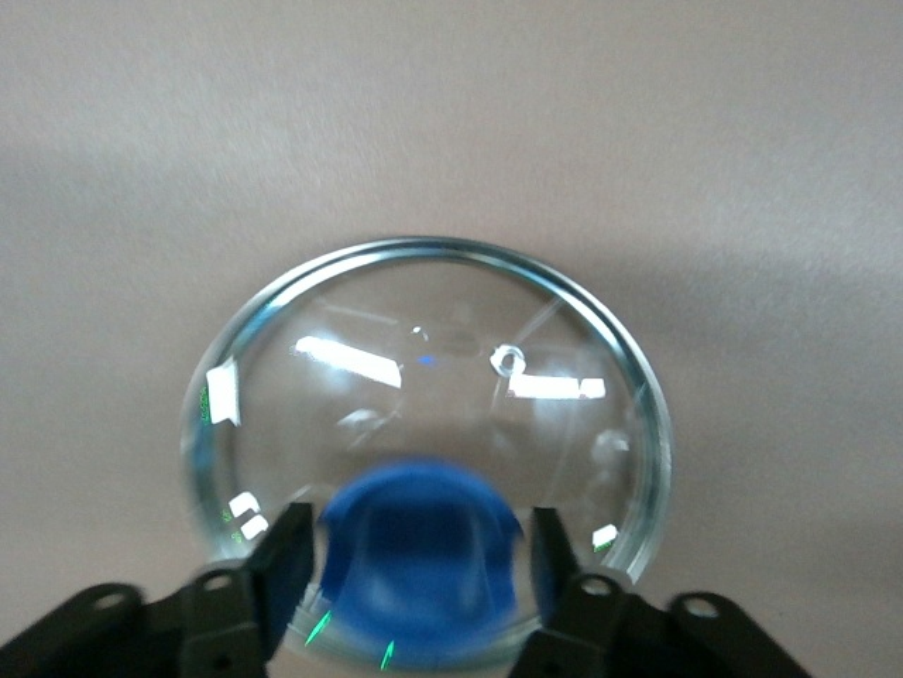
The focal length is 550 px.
[request] distance gripper fingertips→the lid at [423, 451] (mm)?
[reply] 50 millimeters
